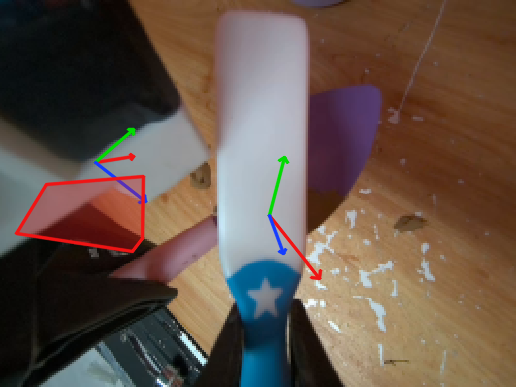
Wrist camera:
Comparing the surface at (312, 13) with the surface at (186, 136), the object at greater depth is the surface at (312, 13).
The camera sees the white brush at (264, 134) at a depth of 2.6 in.
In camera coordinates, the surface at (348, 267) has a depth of 9.0 in.
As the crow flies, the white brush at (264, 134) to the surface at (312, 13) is 10.9 in.
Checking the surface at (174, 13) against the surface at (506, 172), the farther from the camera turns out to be the surface at (174, 13).
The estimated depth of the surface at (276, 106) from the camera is 2.6 in.
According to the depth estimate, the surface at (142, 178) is 2.5 in from the camera.
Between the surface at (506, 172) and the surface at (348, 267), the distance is 6.4 in.
